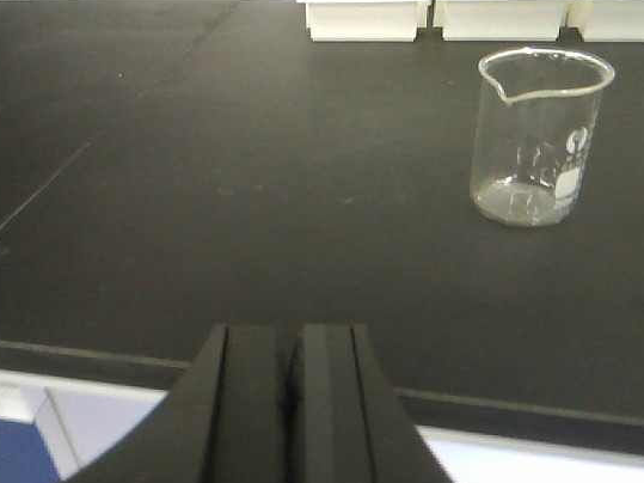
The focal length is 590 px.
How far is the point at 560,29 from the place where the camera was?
0.69 meters

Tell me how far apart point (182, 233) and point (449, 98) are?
29.8cm

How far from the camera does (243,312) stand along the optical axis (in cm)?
33.2

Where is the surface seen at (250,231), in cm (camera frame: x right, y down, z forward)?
(-4.8, -0.7, 39.5)

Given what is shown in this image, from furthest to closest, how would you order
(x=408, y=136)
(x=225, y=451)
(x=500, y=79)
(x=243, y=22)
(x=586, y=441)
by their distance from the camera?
(x=243, y=22) > (x=408, y=136) > (x=500, y=79) > (x=586, y=441) > (x=225, y=451)

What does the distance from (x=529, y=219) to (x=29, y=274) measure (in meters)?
0.32

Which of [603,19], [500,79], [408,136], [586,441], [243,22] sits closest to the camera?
[586,441]

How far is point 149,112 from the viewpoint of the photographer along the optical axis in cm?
57.0

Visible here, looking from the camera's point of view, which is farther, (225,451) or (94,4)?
(94,4)

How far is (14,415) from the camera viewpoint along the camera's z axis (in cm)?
40.4

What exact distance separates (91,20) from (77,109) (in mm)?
349

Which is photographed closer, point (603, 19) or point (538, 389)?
point (538, 389)

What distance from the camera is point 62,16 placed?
35.36 inches

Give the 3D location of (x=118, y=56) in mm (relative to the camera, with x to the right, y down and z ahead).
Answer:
(-252, -229, 715)

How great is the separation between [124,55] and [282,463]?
729 millimetres

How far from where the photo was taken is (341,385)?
9.6 cm

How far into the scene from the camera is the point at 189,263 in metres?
0.37

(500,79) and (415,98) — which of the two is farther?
(415,98)

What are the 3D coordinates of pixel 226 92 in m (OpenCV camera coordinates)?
(-0.099, -0.154, 0.600)

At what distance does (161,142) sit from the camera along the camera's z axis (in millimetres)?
512

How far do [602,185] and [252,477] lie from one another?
1.321 ft

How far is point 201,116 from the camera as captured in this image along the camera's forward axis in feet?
1.82
